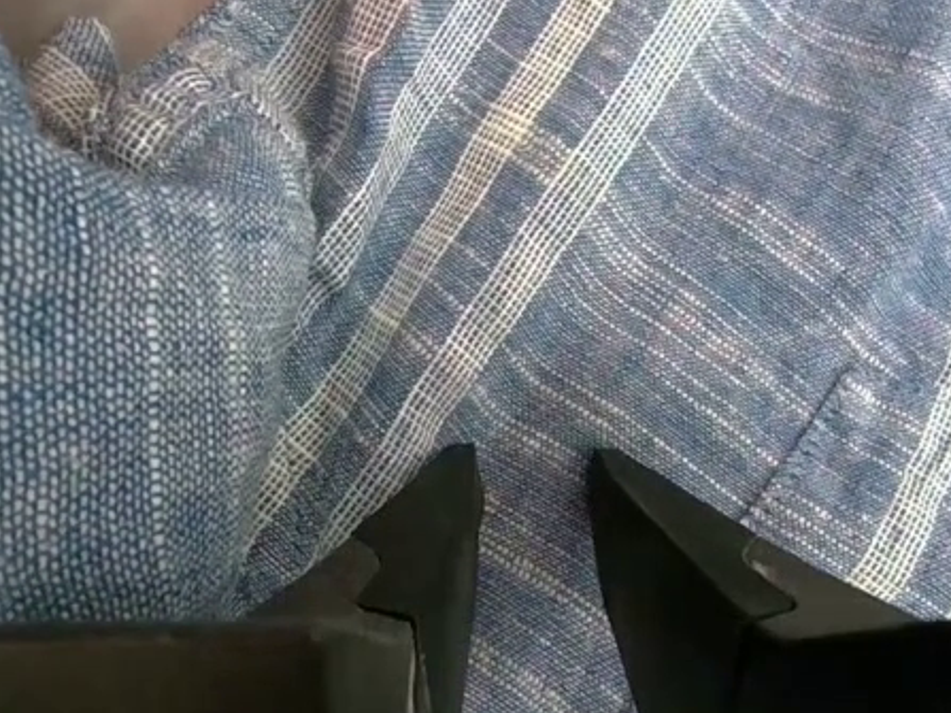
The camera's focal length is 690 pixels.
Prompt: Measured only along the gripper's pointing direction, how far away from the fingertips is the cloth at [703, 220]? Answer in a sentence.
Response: Along the gripper's pointing direction, the cloth at [703, 220] lies ahead of the fingertips by 0.6 in.

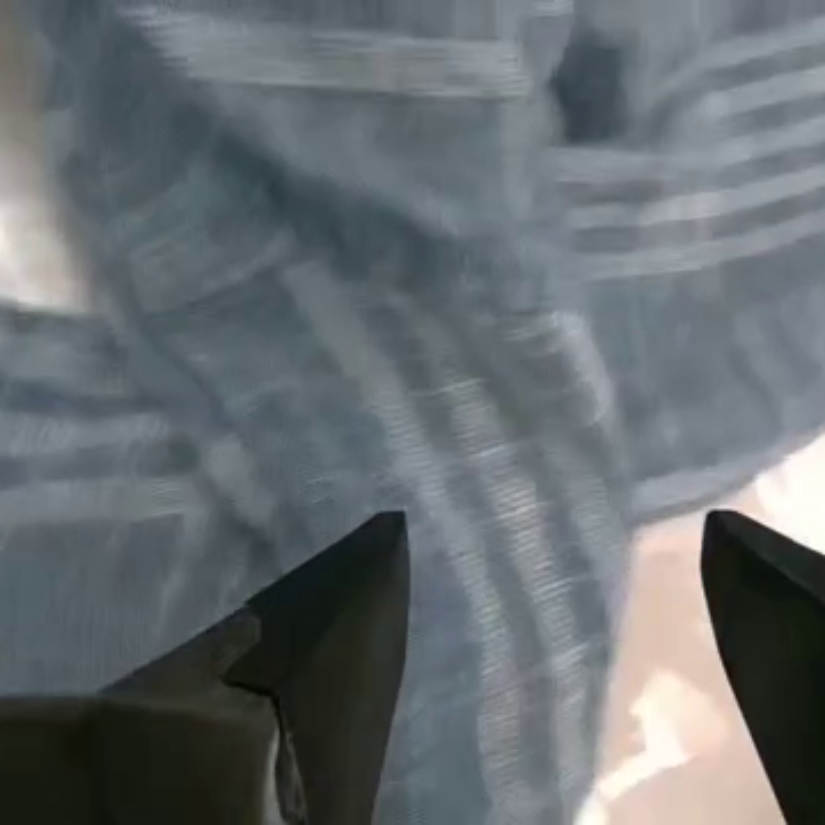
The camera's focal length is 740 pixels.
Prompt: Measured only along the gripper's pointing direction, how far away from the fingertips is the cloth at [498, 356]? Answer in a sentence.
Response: Along the gripper's pointing direction, the cloth at [498, 356] lies ahead of the fingertips by 1.9 in.

